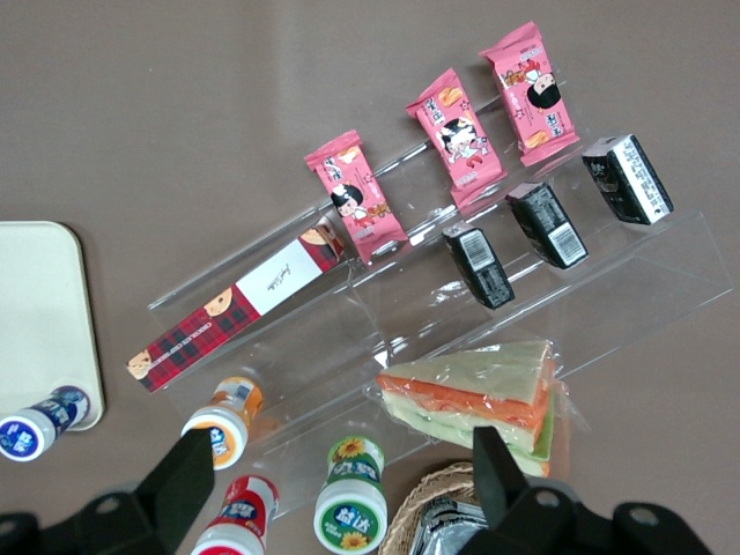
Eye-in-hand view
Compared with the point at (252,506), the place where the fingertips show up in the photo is higher.
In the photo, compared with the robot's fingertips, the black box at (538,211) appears higher.
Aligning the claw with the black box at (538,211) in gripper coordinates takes 5.6 in to the right and 3.2 in up.
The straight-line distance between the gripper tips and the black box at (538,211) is 10.9 in.
